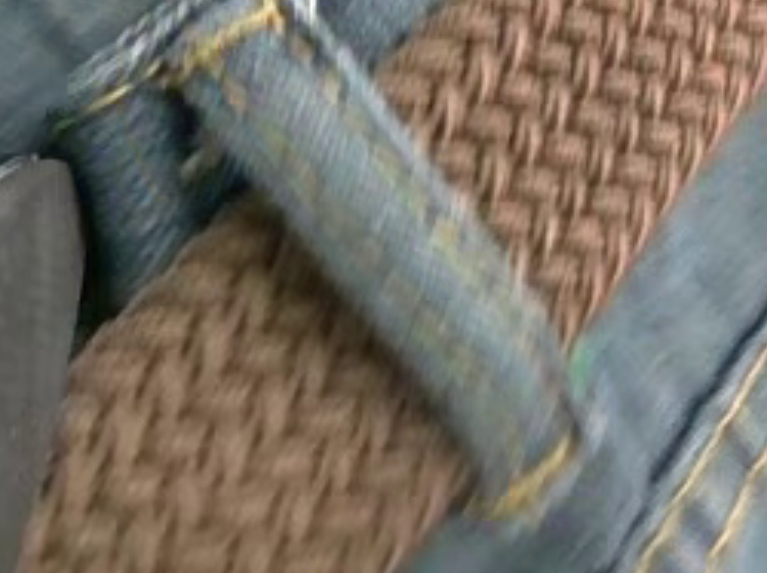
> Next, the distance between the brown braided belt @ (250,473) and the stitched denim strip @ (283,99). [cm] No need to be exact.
That's roughly 3 cm.
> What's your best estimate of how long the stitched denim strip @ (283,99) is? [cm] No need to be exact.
5 cm.
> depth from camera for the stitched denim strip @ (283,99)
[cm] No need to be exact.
10 cm.
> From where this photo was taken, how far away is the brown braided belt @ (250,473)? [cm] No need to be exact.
Close to 9 cm.
